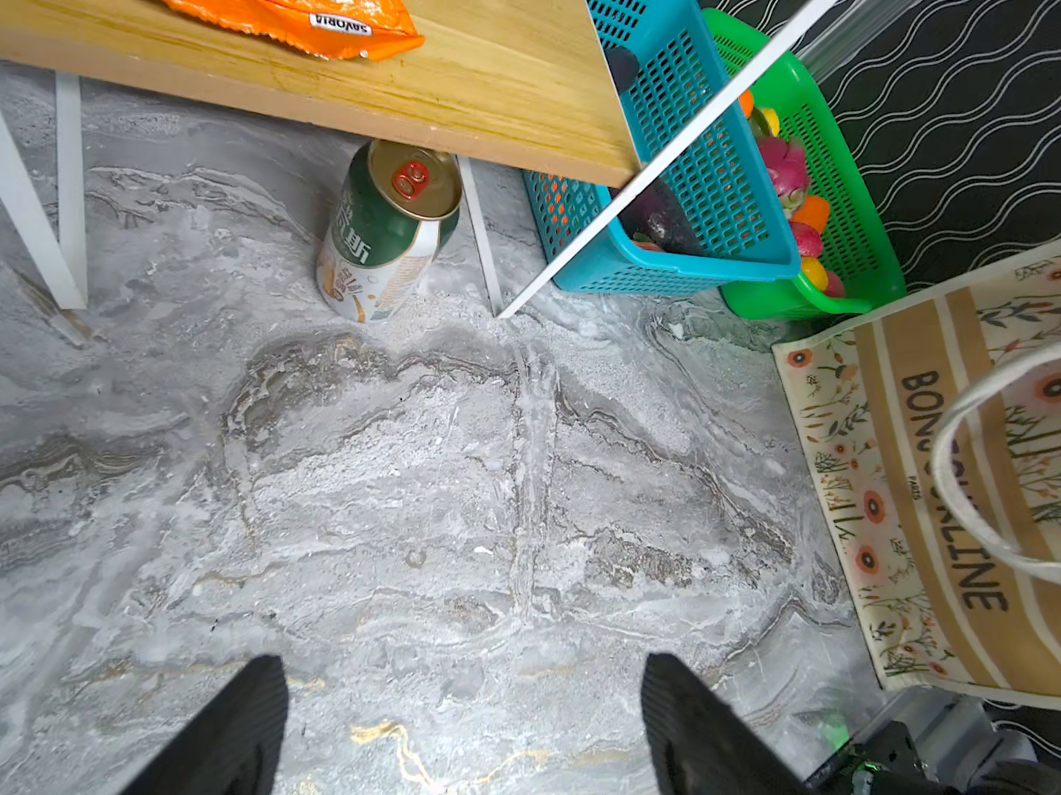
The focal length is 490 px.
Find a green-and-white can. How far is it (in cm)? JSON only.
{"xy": [395, 215], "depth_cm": 25.2}
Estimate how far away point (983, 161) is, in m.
0.559
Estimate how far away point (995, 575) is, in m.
0.424
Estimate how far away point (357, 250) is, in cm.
27.7
